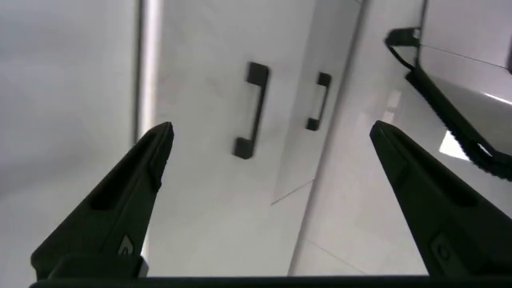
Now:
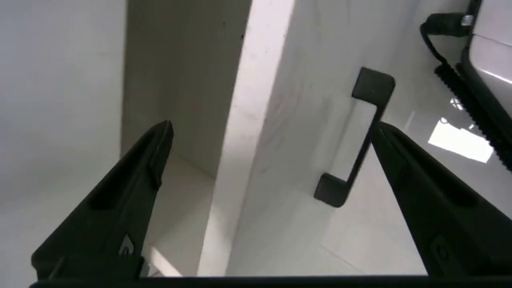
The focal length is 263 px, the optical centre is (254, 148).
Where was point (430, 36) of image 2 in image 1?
[393, 47]
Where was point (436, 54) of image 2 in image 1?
[404, 63]
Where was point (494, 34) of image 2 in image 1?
[437, 43]
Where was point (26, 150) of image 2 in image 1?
[63, 132]
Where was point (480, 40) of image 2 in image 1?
[426, 49]
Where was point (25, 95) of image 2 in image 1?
[64, 94]
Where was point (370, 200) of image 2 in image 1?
[358, 199]
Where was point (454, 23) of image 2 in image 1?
[407, 36]
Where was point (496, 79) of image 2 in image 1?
[442, 81]
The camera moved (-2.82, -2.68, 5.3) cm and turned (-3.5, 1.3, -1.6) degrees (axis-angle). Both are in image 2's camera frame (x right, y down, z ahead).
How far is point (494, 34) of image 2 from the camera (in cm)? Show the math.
In image 1: (437, 43)
Lens distortion: small
With the camera's turn undone = (437, 43) rotated by (3.5, -1.3, 1.6) degrees = (436, 31)
Parallax in x = 436 − 494 = -58 px
Pixels from centre = 436 − 254 = 182 px
Depth = (focal length × move right − pixels from centre × move ahead) ÷ parallax = (263 × (-2.82) − 182 × 5.3) ÷ (-58) = (-741.66 − 964.6) ÷ (-58) = -1706.26 ÷ (-58) = 29.4 cm
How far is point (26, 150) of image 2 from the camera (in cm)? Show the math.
In image 1: (63, 132)
Lens distortion: small
With the camera's turn undone = (63, 132) rotated by (3.5, -1.3, 1.6) degrees = (53, 110)
Parallax in y = 110 − 150 = -40 px
Pixels from centre = 110 − 148 = -38 px
Depth = (focal length × move down − pixels from centre × move ahead) ÷ parallax = (263 × (-2.68) − (-38) × 5.3) ÷ (-40) = (-704.84 − (-201.4)) ÷ (-40) = -503.44 ÷ (-40) = 12.6 cm
